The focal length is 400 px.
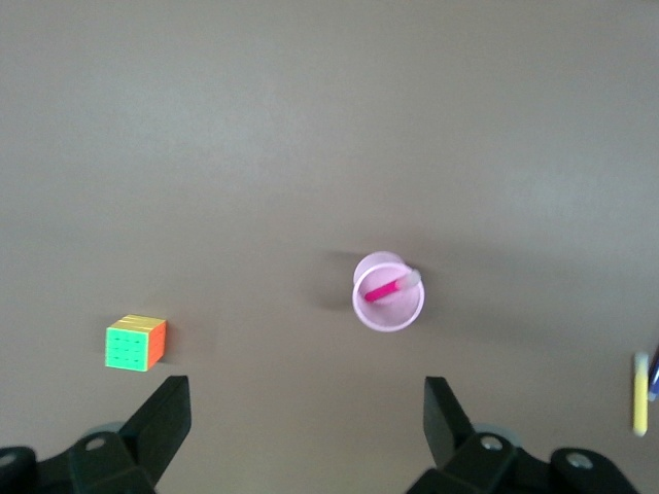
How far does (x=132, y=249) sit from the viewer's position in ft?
1.983

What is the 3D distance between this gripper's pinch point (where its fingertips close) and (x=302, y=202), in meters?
0.446

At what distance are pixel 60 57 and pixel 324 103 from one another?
380mm

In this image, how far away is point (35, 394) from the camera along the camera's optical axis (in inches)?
25.46

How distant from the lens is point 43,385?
64.4cm

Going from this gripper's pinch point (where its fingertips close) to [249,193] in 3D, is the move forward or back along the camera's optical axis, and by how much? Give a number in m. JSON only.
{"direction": "forward", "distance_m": 0.423}

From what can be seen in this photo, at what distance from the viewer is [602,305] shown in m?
0.605

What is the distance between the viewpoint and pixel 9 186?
0.591 meters

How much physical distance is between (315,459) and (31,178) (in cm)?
62.2

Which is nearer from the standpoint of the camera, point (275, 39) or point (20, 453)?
point (20, 453)

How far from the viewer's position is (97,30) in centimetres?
55.3

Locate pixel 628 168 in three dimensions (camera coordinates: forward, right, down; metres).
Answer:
(0.570, 0.427, -0.120)

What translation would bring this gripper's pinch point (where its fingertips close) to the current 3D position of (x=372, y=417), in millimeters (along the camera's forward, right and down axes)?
(478, 75, 206)

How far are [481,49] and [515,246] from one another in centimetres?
28.3

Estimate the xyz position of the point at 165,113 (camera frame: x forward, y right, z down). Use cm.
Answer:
(57.0, -24.0, -19.8)

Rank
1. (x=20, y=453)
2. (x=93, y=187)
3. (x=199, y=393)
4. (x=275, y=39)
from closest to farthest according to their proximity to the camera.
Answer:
(x=20, y=453) < (x=275, y=39) < (x=93, y=187) < (x=199, y=393)

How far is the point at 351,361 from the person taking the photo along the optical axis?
0.627m

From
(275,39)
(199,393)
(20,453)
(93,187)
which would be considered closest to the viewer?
(20,453)

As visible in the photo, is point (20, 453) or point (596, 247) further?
point (596, 247)

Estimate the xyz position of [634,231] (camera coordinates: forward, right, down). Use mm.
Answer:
(585, 447, -30)

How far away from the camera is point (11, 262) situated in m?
0.611

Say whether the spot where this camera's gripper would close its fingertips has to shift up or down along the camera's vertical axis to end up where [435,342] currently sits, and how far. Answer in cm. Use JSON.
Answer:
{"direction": "down", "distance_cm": 7.9}

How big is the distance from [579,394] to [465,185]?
0.383 m

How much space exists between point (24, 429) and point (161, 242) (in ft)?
1.324

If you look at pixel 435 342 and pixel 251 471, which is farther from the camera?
pixel 251 471

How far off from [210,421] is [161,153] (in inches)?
16.91

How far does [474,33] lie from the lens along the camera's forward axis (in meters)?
0.544
